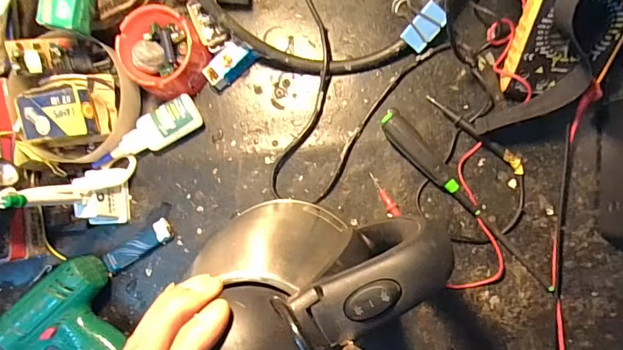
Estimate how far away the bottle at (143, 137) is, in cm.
43.7
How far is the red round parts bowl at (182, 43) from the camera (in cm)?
42.3
